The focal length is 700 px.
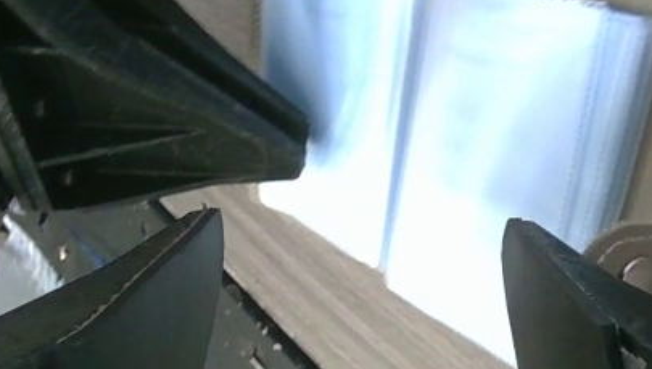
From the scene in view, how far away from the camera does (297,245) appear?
10.50 inches

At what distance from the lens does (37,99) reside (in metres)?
0.196

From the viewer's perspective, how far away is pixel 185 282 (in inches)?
5.01

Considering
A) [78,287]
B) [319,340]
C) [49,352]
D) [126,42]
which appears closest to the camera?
[49,352]

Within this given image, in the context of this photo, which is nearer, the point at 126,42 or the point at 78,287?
the point at 78,287

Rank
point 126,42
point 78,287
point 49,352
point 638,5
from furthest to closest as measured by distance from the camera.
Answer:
point 126,42, point 638,5, point 78,287, point 49,352

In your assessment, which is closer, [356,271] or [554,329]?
[554,329]

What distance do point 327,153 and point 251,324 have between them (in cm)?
10.4

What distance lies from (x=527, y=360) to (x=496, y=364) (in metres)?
0.082

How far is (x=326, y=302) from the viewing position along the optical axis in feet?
0.850

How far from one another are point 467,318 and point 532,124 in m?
0.058

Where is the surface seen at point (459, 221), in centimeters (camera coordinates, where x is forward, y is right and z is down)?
(19.1, 3.7, 1.0)

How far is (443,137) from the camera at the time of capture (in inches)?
7.54

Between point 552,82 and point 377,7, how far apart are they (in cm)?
5.9

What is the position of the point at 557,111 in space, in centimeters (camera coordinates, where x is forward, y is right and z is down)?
(16.4, 5.6, -1.7)

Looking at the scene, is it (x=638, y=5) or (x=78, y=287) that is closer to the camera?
(x=78, y=287)

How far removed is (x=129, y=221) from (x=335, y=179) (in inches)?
6.89

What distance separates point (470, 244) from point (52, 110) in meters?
0.124

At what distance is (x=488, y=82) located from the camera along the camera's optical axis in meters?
0.177

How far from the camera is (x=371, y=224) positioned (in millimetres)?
219

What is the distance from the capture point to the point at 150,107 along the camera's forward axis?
0.201 meters

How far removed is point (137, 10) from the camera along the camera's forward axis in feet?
0.664

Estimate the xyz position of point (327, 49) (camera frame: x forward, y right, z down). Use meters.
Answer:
(0.216, 0.001, -0.042)
